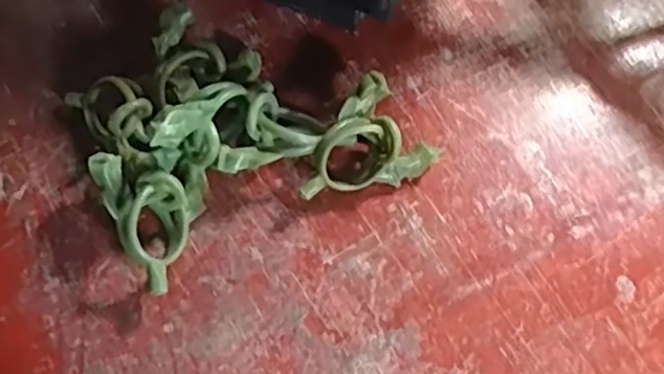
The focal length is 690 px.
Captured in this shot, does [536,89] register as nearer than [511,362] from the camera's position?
No

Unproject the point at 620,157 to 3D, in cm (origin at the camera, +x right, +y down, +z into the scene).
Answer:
(10.0, -1.0, 24.2)

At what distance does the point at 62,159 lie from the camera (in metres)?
0.239

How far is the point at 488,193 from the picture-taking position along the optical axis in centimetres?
23.6

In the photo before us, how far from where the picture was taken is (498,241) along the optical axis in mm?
230

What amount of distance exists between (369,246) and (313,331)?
0.033 m

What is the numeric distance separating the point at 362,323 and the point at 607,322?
7.8cm

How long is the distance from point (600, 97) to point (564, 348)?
93mm

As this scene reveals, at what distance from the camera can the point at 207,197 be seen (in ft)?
0.760

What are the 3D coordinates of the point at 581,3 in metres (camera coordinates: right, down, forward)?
(0.095, -0.070, 0.265)

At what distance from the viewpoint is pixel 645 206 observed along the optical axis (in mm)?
235

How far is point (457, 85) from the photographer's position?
251 millimetres

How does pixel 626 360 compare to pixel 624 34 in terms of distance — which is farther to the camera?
pixel 624 34

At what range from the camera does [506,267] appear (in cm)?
22.7

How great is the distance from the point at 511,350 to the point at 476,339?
0.011 m

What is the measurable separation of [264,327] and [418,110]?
3.67 inches

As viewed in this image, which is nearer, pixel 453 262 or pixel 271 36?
pixel 453 262

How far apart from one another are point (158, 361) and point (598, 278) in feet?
0.468

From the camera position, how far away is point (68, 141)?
0.242 metres

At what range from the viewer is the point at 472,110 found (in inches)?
9.74

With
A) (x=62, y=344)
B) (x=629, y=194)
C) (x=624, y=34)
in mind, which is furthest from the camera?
(x=624, y=34)

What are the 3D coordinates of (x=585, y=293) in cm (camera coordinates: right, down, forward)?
(8.1, 3.4, 22.4)

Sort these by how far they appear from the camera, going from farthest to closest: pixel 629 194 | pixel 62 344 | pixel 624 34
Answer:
pixel 624 34
pixel 629 194
pixel 62 344
